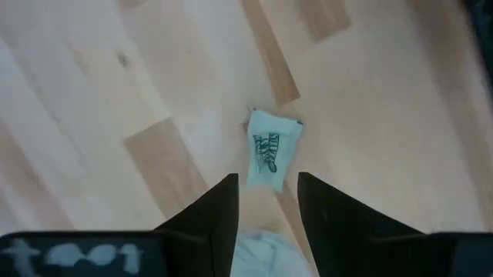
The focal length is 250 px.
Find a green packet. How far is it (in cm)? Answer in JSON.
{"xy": [271, 149], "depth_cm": 16.4}
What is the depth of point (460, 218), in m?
0.157
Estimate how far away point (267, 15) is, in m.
0.147
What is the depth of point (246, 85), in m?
0.159
